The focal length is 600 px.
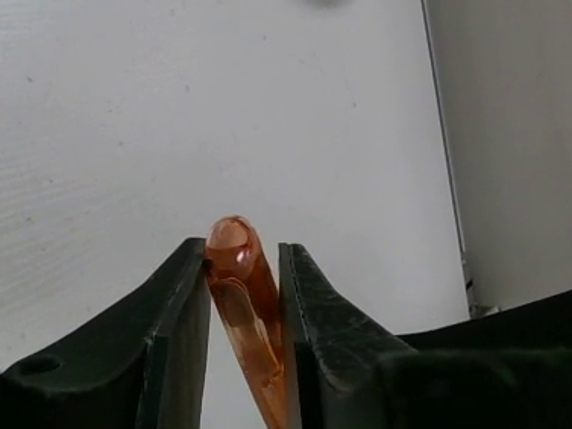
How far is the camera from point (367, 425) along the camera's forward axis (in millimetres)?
32

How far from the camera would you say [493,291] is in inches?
30.15

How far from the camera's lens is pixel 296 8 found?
43.4cm

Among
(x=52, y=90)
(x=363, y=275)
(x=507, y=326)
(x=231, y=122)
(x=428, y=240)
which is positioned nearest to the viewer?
(x=507, y=326)

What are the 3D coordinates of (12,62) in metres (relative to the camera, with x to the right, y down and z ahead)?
(-0.122, -0.067, 0.256)

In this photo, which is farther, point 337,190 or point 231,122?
point 337,190

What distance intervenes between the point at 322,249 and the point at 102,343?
0.376 metres

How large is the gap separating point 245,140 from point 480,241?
1.520ft

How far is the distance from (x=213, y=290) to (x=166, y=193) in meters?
0.230

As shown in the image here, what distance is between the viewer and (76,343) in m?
0.080

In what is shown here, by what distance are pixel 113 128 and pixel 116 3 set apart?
0.216ft

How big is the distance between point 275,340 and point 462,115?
676mm

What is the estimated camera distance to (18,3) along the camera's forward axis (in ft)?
0.848

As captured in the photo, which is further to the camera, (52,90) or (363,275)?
(363,275)

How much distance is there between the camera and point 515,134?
685mm

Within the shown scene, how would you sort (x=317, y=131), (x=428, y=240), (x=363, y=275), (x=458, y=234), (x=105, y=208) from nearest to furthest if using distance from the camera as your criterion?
(x=105, y=208) → (x=317, y=131) → (x=363, y=275) → (x=428, y=240) → (x=458, y=234)

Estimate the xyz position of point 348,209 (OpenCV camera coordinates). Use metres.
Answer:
(0.050, -0.004, 0.488)

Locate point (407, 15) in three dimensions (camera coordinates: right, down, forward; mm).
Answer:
(121, -199, 589)

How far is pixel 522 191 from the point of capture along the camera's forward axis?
2.305 ft

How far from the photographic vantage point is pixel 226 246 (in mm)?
128

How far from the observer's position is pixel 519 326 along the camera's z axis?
6.82 inches

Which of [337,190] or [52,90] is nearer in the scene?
[52,90]
